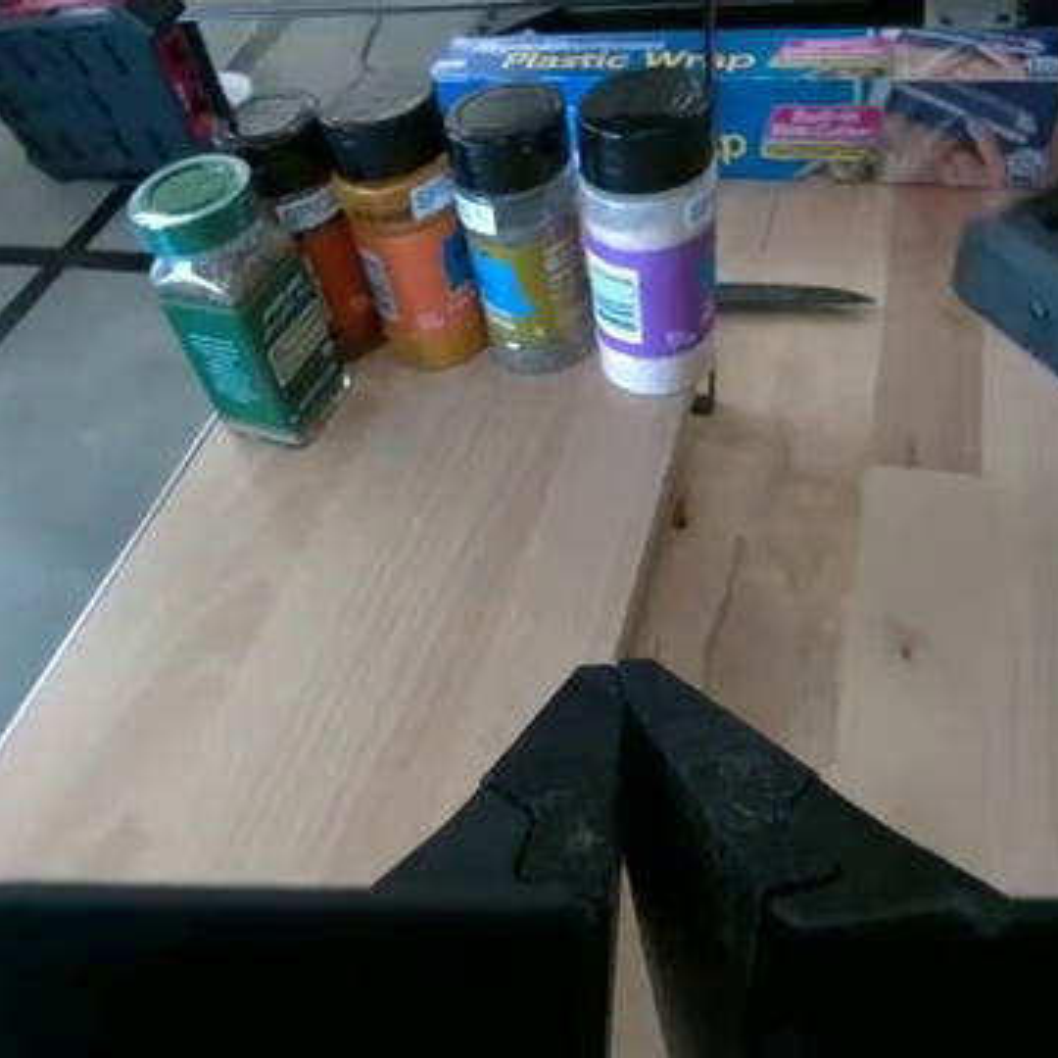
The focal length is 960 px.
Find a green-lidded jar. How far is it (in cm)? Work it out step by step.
Location: (233, 283)
Endpoints: (173, 166), (310, 440)
Apparent size = √((310 - 173)² + (440 - 166)²) = 306 px
Actual size ≈ 11.1 cm
Distance from the camera = focal length · actual size / apparent size = 960 · 11.1 / 306 = 34.8 cm
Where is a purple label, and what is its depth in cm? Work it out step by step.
Location: (650, 283)
Endpoints: (595, 297), (716, 288)
Apparent size = √((716 - 595)² + (297 - 288)²) = 121 px
Actual size ≈ 4.3 cm
Distance from the camera = focal length · actual size / apparent size = 960 · 4.3 / 121 = 34.1 cm
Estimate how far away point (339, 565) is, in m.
0.348
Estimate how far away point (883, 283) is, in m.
0.460
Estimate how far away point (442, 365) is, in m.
0.403
